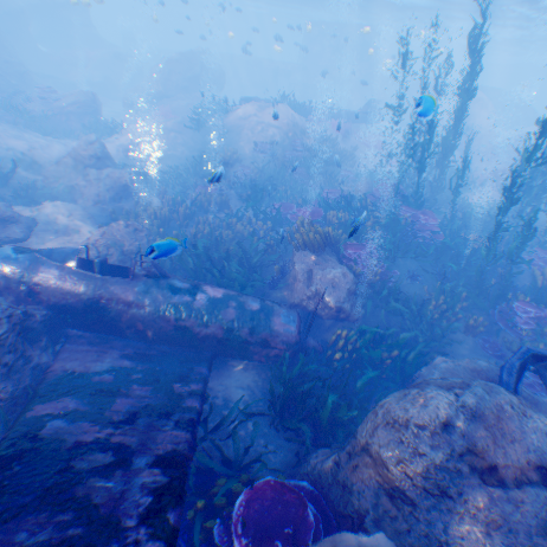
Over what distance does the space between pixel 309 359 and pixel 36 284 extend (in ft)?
19.3

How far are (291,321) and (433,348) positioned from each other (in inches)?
179

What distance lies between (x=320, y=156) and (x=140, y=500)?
65.6 ft

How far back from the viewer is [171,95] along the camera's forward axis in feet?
99.4

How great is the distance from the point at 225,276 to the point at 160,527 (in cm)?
704

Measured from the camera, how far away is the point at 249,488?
532 cm

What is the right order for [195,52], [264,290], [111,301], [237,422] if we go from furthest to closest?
1. [195,52]
2. [264,290]
3. [111,301]
4. [237,422]

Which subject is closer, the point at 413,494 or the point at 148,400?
the point at 413,494

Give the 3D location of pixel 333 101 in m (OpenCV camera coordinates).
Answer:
(7.07, -20.17, 42.14)

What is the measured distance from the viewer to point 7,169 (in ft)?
52.1

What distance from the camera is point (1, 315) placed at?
6.39 m

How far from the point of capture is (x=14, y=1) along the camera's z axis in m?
30.9

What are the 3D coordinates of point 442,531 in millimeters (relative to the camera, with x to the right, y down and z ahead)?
(2147, 3217, 4838)

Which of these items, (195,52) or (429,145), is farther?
(195,52)

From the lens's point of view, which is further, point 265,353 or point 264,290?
point 264,290

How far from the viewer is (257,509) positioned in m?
5.06

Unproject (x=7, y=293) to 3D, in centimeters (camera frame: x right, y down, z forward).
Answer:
(-510, 33, 807)

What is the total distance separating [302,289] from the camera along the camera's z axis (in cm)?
1026

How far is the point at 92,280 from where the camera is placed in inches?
318

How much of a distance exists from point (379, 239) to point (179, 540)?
9.73m

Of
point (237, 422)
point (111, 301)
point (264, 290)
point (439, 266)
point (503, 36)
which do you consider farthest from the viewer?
point (503, 36)

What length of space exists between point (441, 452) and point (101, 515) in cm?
401

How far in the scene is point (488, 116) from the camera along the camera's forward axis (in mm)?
32190
